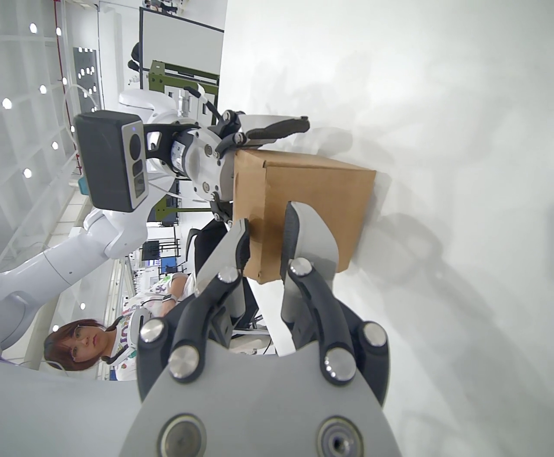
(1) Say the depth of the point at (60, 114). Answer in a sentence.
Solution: From the lens, the point at (60, 114) is about 4784 mm away.
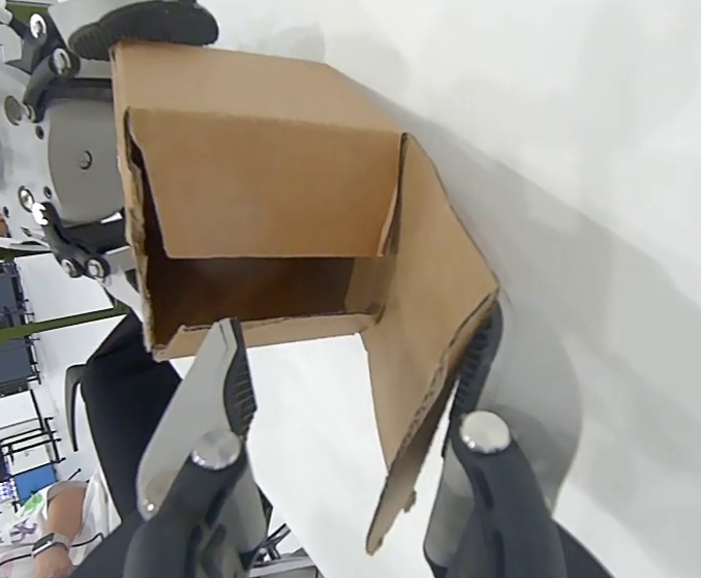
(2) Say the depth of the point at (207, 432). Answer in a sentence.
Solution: From the lens, the point at (207, 432) is about 94 mm away.
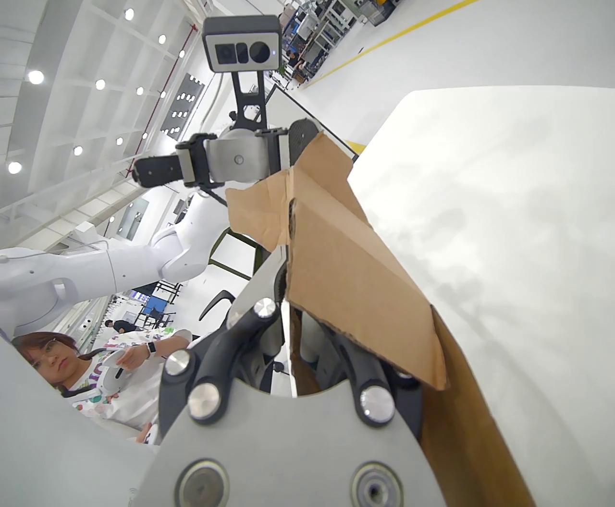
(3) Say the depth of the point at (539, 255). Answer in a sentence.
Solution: From the lens, the point at (539, 255) is about 201 mm away.
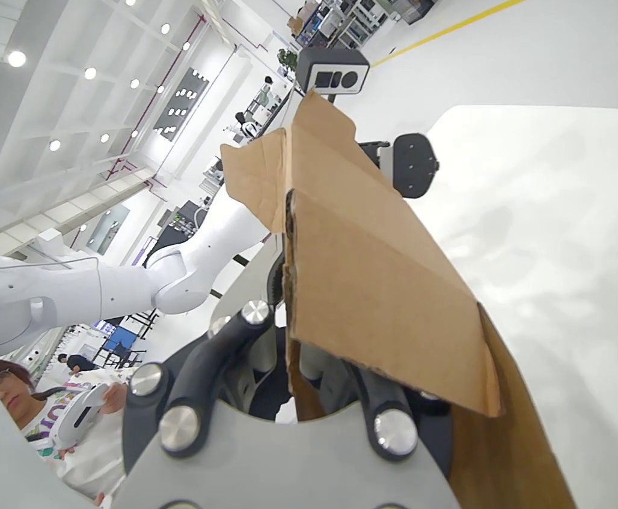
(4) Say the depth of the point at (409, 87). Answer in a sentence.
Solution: From the lens, the point at (409, 87) is about 2309 mm away.
